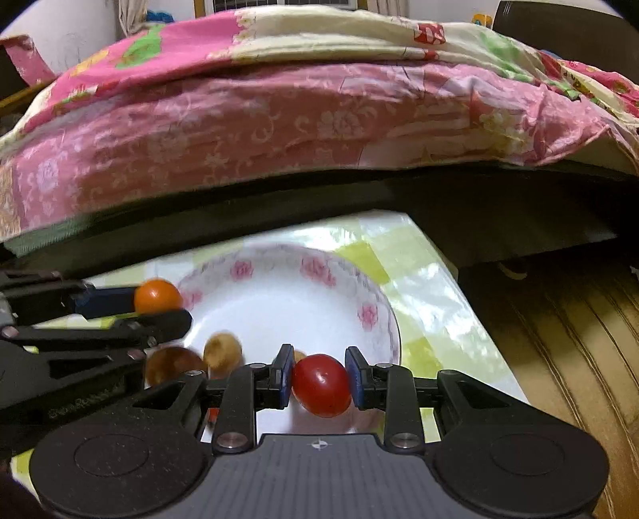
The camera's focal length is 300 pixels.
depth reading for the surface at x=147, y=268 (mm):
270
point-to-point distance the plate at pixel x=389, y=319–the counter at pixel x=431, y=288 (mm):
73
real distance the red tomato at pixel x=322, y=384 to the surface at x=266, y=64 (mm):
281
the surface at x=562, y=365 depth (mm):
440
